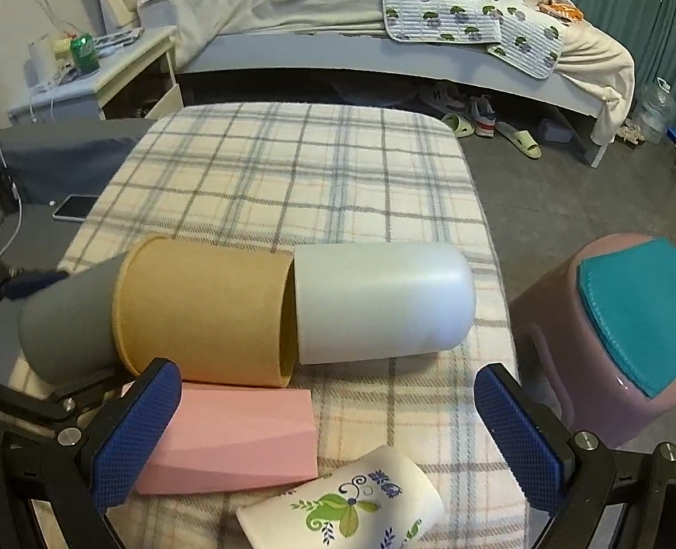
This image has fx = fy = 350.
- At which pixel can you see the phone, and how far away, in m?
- (75, 207), 0.56 metres
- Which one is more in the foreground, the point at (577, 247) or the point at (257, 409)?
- the point at (257, 409)
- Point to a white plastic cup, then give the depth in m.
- (380, 303), 0.18 metres
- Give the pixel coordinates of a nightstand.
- (101, 77)
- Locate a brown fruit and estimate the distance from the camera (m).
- no brown fruit in view
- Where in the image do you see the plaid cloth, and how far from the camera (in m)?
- (295, 168), 0.34 metres
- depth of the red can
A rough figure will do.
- not found
